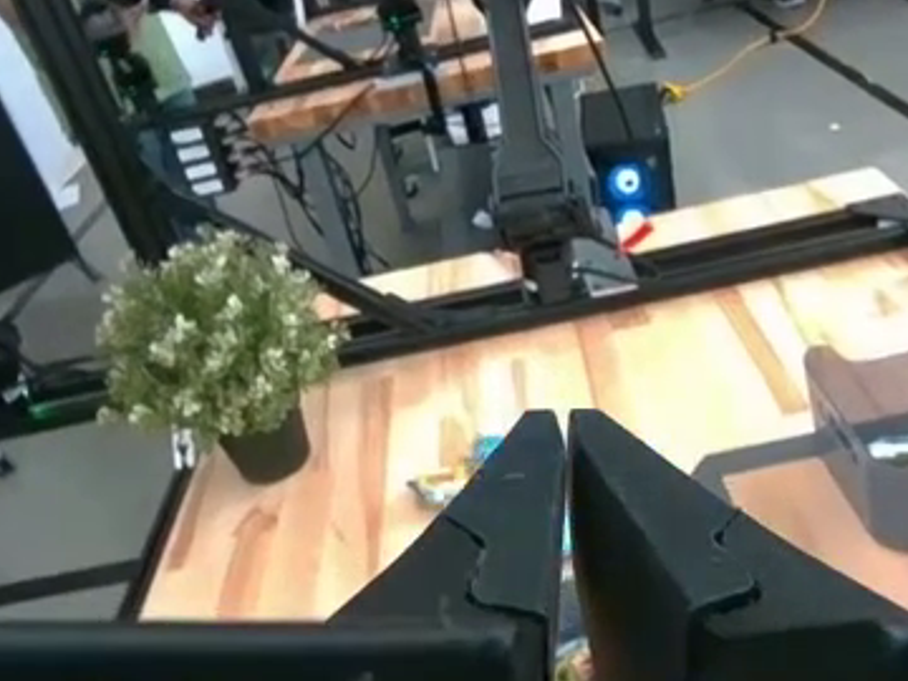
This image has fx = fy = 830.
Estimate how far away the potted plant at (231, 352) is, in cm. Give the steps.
True size ≈ 17.0 cm
Edge pixels: (105, 314), (319, 380)
Apparent size = √((319 − 105)² + (380 − 314)²) = 224 px
Distance from the camera = focal length × true size / apparent size = 830 × 17.0 / 224 = 63.0 cm
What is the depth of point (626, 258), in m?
0.84
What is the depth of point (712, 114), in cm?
345.6
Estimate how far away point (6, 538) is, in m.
2.03
